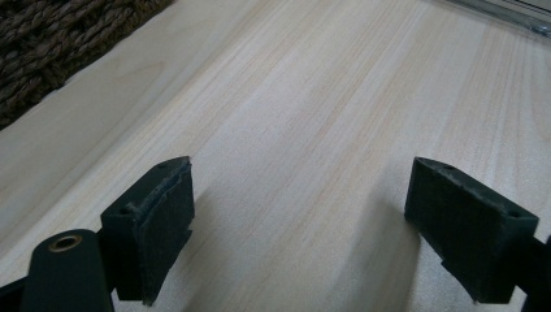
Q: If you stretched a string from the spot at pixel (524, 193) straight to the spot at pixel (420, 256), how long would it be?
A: approx. 5.1 centimetres
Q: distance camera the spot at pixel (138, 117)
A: approx. 12.3 centimetres
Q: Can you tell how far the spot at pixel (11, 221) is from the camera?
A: approx. 10.1 centimetres
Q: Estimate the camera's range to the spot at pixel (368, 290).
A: approx. 9.2 centimetres
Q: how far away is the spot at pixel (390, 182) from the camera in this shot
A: approx. 11.0 centimetres
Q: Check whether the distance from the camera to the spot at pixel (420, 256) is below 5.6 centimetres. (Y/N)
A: N
